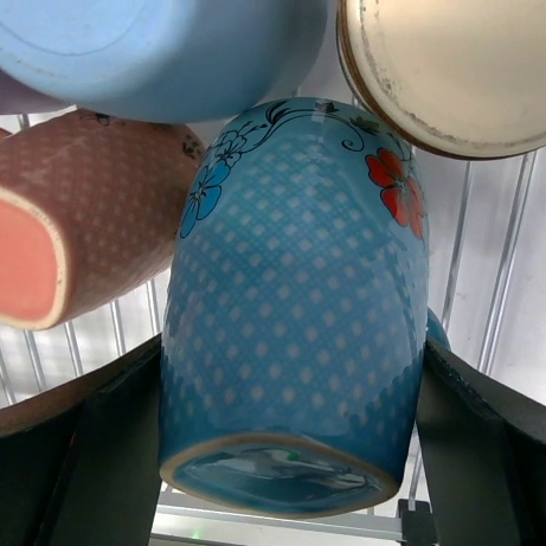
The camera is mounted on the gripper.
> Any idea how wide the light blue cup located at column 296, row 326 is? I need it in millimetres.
65 millimeters
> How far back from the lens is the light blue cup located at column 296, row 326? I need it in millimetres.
98 millimeters
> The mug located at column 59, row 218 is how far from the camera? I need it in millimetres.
120 millimeters
